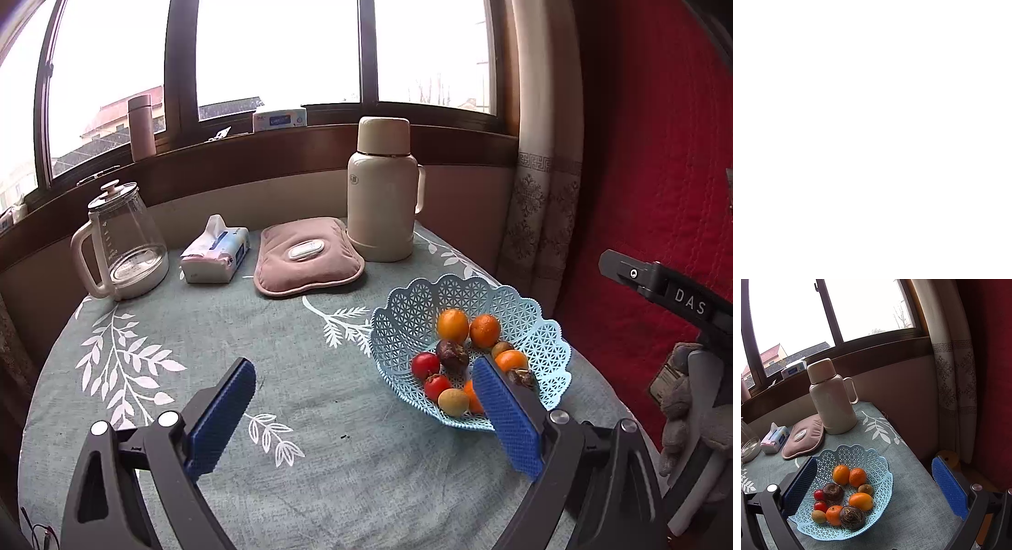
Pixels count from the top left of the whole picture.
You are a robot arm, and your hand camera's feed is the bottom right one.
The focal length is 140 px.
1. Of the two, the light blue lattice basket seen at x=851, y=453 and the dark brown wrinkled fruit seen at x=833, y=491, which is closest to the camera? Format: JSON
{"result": "dark brown wrinkled fruit"}
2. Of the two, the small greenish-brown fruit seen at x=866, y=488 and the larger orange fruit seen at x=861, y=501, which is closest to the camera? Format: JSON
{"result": "larger orange fruit"}
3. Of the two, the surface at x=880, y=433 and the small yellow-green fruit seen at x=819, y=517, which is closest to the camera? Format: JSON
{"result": "small yellow-green fruit seen at x=819, y=517"}
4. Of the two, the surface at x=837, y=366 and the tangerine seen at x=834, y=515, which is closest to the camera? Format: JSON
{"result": "tangerine seen at x=834, y=515"}
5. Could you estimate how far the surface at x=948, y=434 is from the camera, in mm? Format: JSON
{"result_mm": 914}
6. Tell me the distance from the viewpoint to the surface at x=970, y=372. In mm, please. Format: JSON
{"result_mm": 673}
